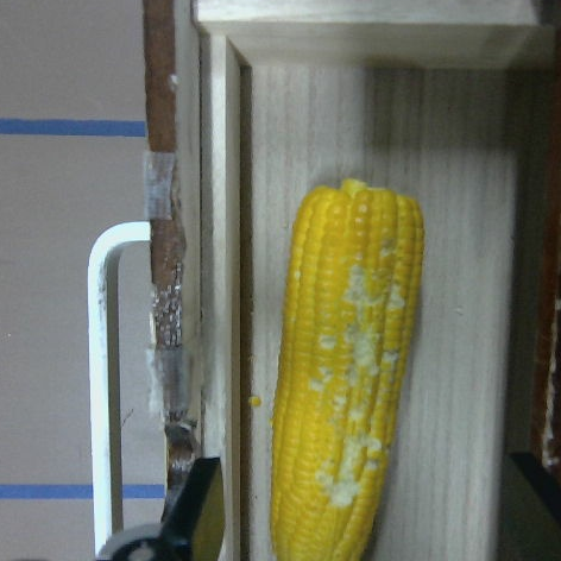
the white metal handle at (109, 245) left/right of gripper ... left
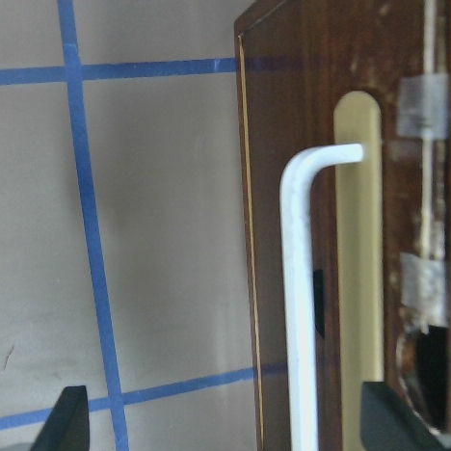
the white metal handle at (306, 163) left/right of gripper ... right
